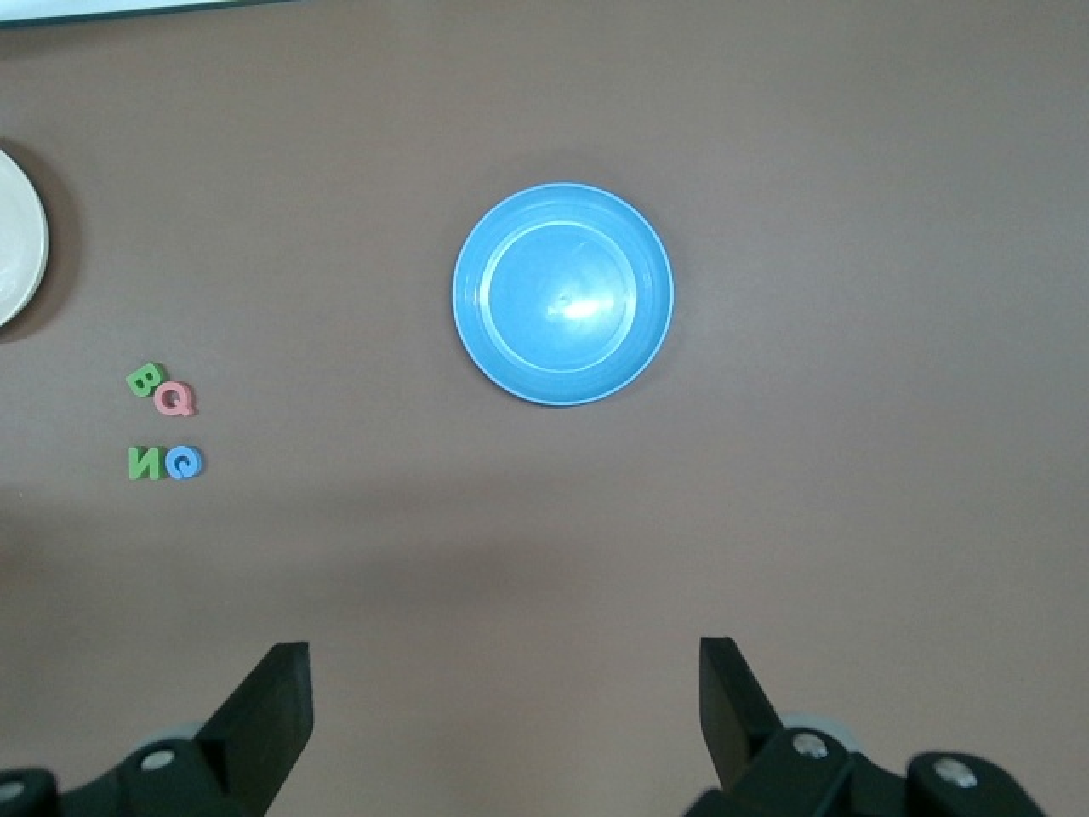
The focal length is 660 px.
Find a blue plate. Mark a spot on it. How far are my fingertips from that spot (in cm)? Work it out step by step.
Where the fingertips would meet: pixel (505, 651), depth ~ 16.4 cm
Blue plate: pixel (562, 273), depth ~ 60.2 cm
Ahead = object depth - fingertip depth = 60.2 - 16.4 = 43.8 cm
Right of the fingertips ~ 2.3 cm
Down from the fingertips ~ -18.6 cm
Straight-line distance = sqrt(ahead**2 + right**2 + down**2) = sqrt(43.8**2 + 2.3**2 + (-18.6)**2) = 47.6 cm
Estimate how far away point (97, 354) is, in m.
0.630
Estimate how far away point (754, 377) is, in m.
0.610
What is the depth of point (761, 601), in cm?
62.0
